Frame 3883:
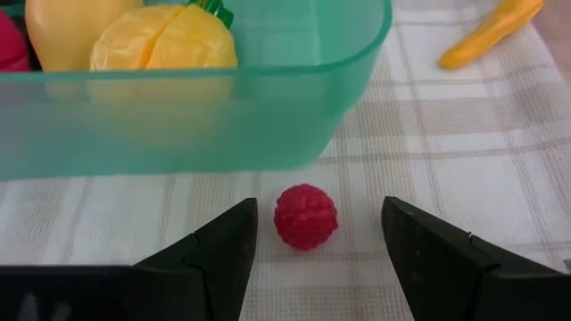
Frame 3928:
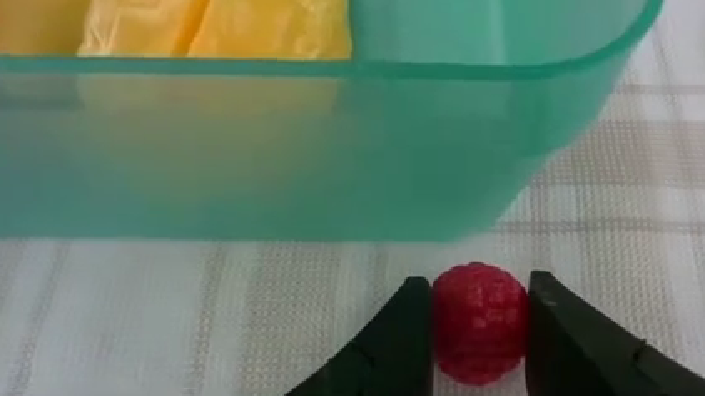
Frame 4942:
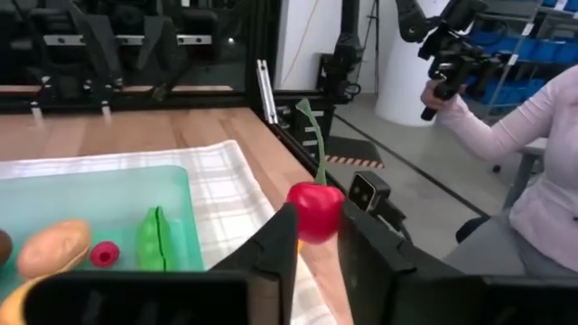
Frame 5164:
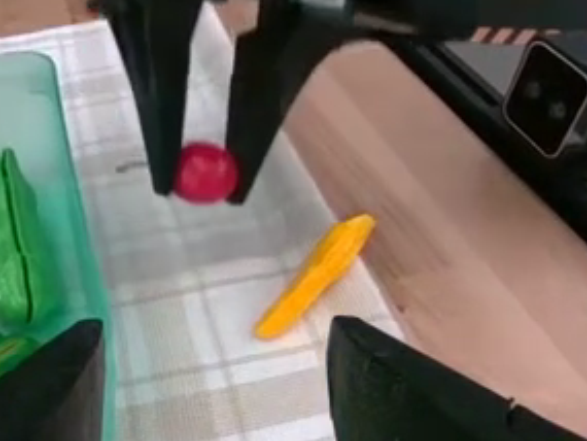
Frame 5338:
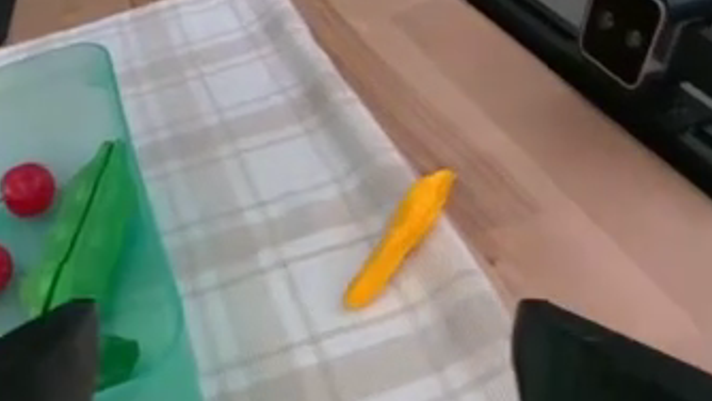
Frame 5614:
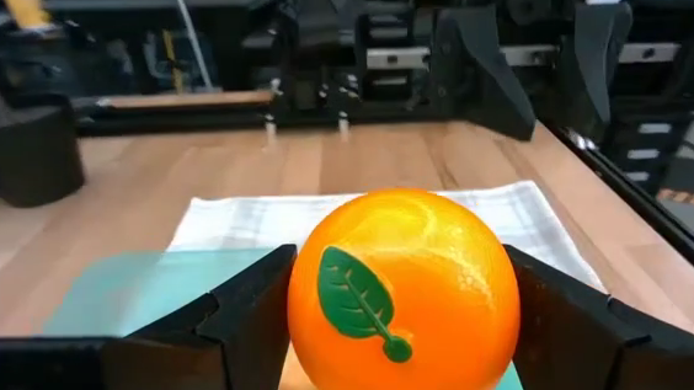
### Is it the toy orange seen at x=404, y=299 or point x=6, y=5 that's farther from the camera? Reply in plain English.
That's point x=6, y=5.

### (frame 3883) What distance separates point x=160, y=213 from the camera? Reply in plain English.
I'd estimate 112 millimetres.

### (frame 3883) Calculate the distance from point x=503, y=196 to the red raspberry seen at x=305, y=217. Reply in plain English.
It's about 81 millimetres.

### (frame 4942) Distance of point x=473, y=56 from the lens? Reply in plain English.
I'd estimate 566 millimetres.

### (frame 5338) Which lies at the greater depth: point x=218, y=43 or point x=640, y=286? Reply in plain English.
It's point x=218, y=43.

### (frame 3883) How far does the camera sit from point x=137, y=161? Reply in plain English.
Estimated at 108 millimetres.

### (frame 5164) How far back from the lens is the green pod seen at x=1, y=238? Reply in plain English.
Close to 243 millimetres.

